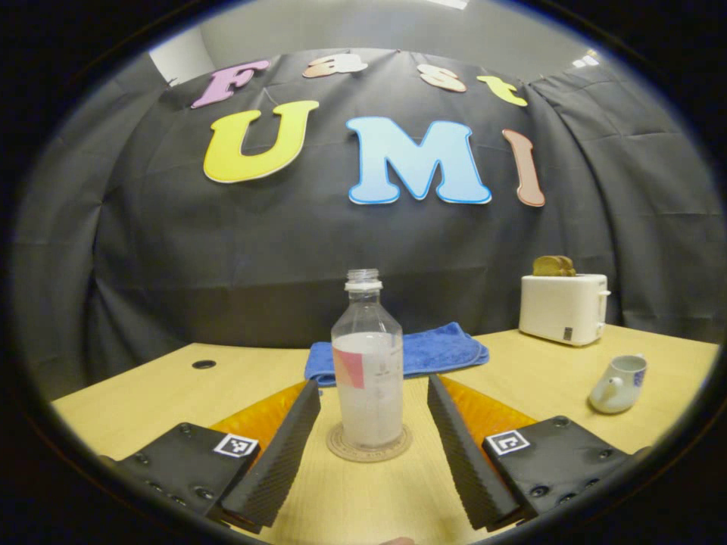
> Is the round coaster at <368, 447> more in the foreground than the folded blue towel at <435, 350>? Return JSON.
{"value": true}
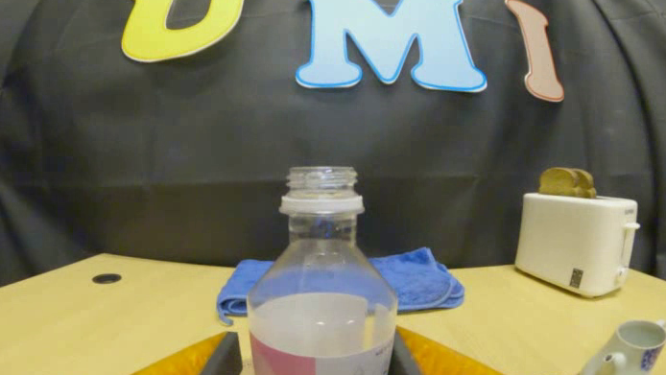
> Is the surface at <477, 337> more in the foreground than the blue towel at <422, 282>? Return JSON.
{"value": true}
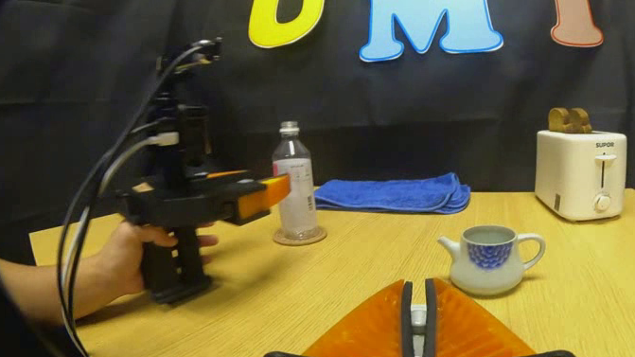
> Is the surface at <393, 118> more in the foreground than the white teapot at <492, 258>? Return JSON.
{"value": false}
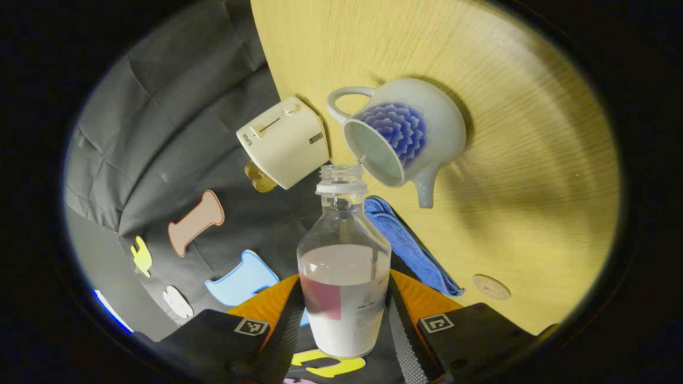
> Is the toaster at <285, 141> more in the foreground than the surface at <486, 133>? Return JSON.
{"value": false}
